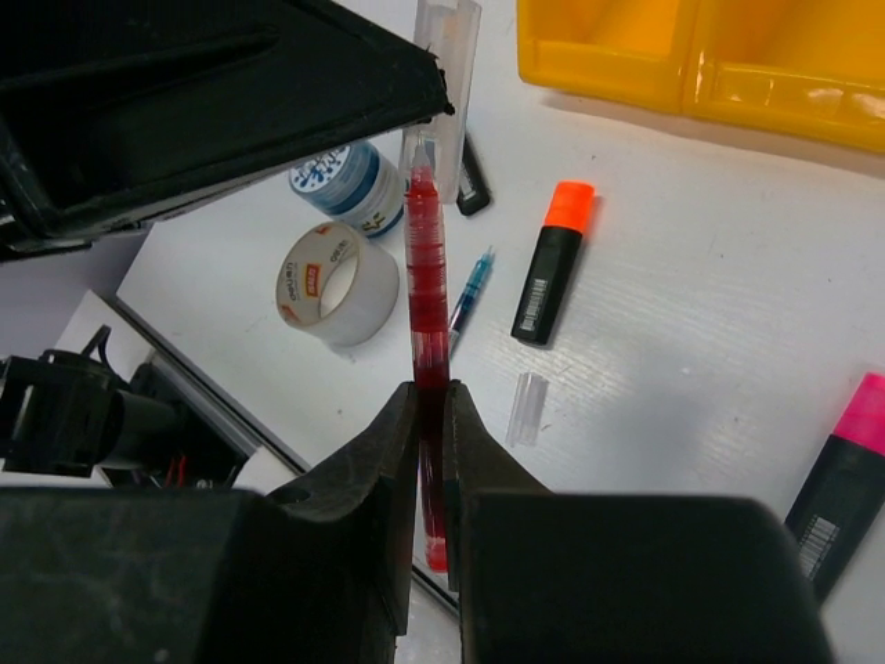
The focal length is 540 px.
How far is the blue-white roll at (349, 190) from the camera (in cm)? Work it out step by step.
Real size ~ 6.0 cm
Edges: (327, 215), (382, 154)
Size in the image = sqrt((382 - 327)**2 + (215 - 154)**2) = 82 px
Distance from the camera = focal length * real size / size in the image = 540 * 6.0 / 82 = 39.5 cm
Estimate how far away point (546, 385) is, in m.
0.323
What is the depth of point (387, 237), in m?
0.431
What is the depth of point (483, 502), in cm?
3.4
